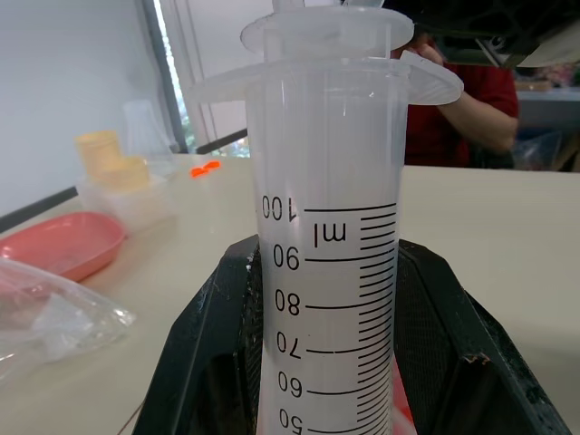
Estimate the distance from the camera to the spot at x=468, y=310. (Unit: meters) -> 0.064 m
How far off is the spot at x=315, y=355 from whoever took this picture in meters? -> 0.081 m
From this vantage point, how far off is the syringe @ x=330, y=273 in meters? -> 0.075 m
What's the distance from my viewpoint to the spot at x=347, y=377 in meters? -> 0.081 m
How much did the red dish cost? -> I can't tell the red dish's price from the photo.
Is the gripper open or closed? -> The gripper is partly open, with its dark fingers on either side of a large plastic syringe.
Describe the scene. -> A large, translucent syringe with upside-down black markings stands between two dark gripper fingers above a pale table. On the left are a red dish, a clear plastic bag and some yellow and whitish items, with a small orange object farther back. A person in a red top is partly visible in the background.
